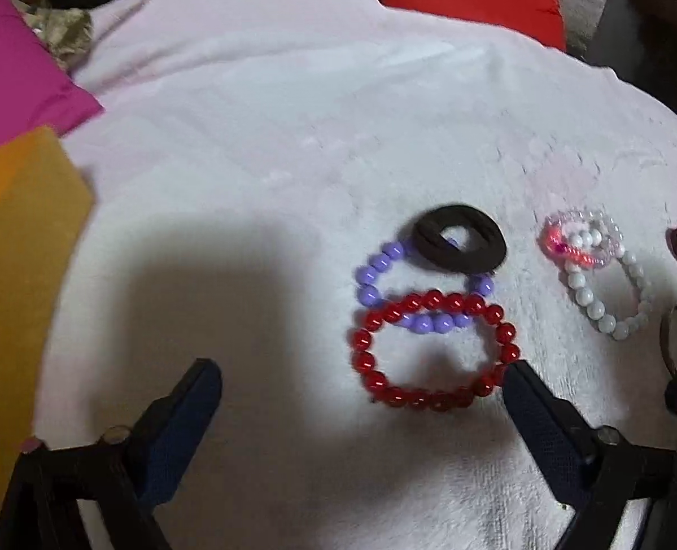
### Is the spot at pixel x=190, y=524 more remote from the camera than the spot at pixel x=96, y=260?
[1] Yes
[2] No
[2] No

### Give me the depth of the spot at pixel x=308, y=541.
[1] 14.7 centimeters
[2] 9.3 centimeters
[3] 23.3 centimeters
[2] 9.3 centimeters

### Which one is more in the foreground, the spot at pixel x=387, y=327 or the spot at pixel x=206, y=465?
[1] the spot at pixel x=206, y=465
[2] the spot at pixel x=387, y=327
[1] the spot at pixel x=206, y=465

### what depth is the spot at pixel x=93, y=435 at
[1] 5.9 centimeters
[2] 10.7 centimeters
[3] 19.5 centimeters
[2] 10.7 centimeters

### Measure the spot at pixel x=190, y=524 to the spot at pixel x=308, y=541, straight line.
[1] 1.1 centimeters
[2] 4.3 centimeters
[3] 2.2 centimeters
[2] 4.3 centimeters

